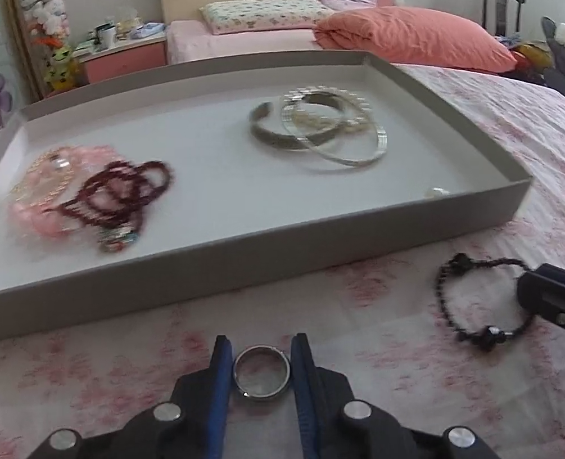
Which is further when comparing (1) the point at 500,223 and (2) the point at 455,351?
(1) the point at 500,223

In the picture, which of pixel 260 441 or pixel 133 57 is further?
pixel 133 57

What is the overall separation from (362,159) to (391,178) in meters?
0.021

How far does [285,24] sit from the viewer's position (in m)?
1.504

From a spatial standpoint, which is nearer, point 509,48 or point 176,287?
point 176,287

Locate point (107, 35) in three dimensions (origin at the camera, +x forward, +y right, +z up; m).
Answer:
(1.456, -0.901, 1.063)

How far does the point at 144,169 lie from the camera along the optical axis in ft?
0.656

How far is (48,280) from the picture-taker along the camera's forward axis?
0.336 feet

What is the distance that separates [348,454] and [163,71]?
0.288 m

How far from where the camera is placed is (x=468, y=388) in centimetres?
11.4

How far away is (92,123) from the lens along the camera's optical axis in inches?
9.77

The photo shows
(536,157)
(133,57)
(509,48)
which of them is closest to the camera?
(536,157)

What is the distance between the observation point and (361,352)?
0.126 m

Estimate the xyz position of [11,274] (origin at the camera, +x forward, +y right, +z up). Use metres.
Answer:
(0.142, -0.145, -0.020)

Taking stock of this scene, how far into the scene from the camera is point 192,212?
176 mm

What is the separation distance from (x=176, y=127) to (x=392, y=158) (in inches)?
5.99

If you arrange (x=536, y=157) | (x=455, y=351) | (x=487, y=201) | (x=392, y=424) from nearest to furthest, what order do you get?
(x=392, y=424), (x=455, y=351), (x=487, y=201), (x=536, y=157)

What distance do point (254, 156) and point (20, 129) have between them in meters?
0.206

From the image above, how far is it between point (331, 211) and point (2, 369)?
0.595 feet

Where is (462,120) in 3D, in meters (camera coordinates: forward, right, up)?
(0.208, 0.125, 0.078)

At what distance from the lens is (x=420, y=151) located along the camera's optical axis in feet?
0.745

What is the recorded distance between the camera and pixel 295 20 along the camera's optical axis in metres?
1.506

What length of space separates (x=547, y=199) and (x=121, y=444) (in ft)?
0.939
